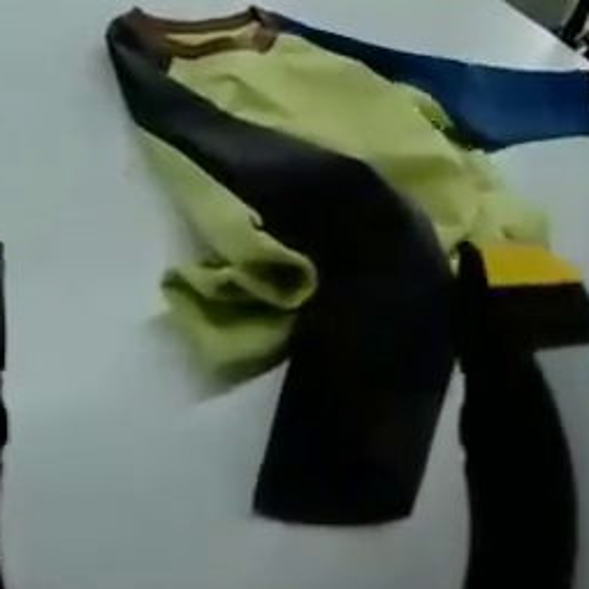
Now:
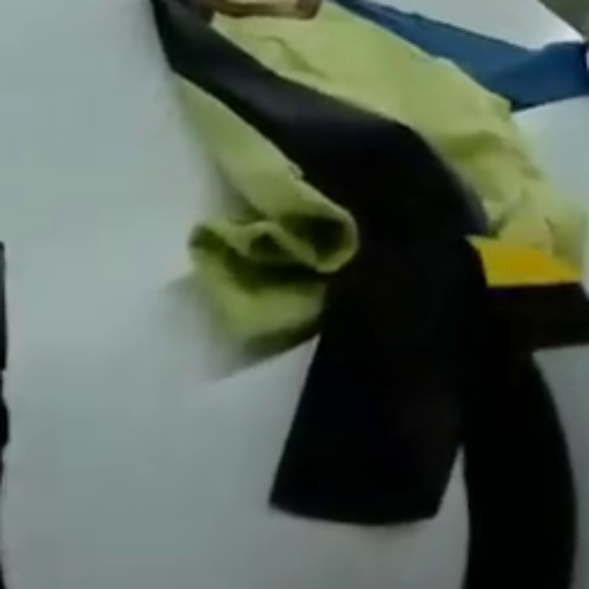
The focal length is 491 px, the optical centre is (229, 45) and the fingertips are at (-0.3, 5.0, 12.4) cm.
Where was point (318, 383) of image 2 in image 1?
[290, 401]
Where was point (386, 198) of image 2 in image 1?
[339, 234]
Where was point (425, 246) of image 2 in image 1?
[375, 274]
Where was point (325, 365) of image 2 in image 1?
[295, 385]
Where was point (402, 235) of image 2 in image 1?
[353, 266]
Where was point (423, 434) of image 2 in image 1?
[394, 444]
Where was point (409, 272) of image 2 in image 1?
[363, 303]
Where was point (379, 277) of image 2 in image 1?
[335, 306]
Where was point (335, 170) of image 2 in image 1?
[288, 210]
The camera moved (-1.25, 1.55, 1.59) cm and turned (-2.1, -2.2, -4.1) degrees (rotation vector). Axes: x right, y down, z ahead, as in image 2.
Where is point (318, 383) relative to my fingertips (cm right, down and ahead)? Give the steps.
In image 1: (290, 401)
Lens distortion: too large to triangulate
Depth ≈ 14.5 cm
Right of the camera ≈ 3.3 cm
Down from the camera ≈ 12.3 cm
Offset = (right, down, depth) − fingertips = (3.3, 12.3, 14.5) − (-0.3, 5.0, 12.4) = (3.6, 7.3, 2.1) cm
Between the fingers? no
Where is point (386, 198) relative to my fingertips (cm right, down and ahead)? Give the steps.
In image 1: (339, 234)
Lens distortion: too large to triangulate
Depth ≈ 17.5 cm
Right of the camera ≈ 6.0 cm
Down from the camera ≈ 5.9 cm
Offset = (right, down, depth) − fingertips = (6.0, 5.9, 17.5) − (-0.3, 5.0, 12.4) = (6.3, 0.9, 5.1) cm
Between the fingers? no
